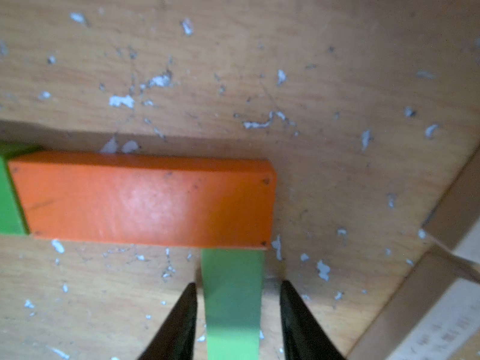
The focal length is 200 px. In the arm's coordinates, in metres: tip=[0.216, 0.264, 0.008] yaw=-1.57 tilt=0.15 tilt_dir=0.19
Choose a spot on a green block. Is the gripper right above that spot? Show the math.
Green block: pixel (231, 268)
Spot straight below the gripper: (235, 293)
Error right in the image ~ -0.002 m
Error up in the image ~ 0.021 m
Image right, in the arm's axes = (cos(yaw), sin(yaw)) = (cos(-1.57), sin(-1.57)) = (0.001, -1.000)
Image up, in the arm's axes = (-sin(yaw), cos(yaw)) = (1.000, 0.001)
Move = error right * image right + error up * image up = -0.002 * (0.001, -1.000) + 0.021 * (1.000, 0.001) = (0.021, 0.002) m
New position = tip + move = (0.216, 0.264) + (0.021, 0.002) = (0.237, 0.266) m
Distance to move = sqrt(0.021**2 + 0.002**2) = 0.021 m
Lined up (within 0.02 m)? 0.021 >= 0.02, so no
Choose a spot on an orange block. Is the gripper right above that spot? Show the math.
Orange block: pixel (129, 199)
Spot straight below the gripper: (235, 293)
Error right in the image ~ -0.037 m
Error up in the image ~ 0.050 m
Image right, in the arm's axes = (cos(yaw), sin(yaw)) = (cos(-1.57), sin(-1.57)) = (0.001, -1.000)
Image up, in the arm's axes = (-sin(yaw), cos(yaw)) = (1.000, 0.001)
Move = error right * image right + error up * image up = -0.037 * (0.001, -1.000) + 0.050 * (1.000, 0.001) = (0.050, 0.037) m
New position = tip + move = (0.216, 0.264) + (0.050, 0.037) = (0.266, 0.301) m
Distance to move = sqrt(0.050**2 + 0.037**2) = 0.062 m
Lined up (within 0.02 m)? 0.062 >= 0.02, so no
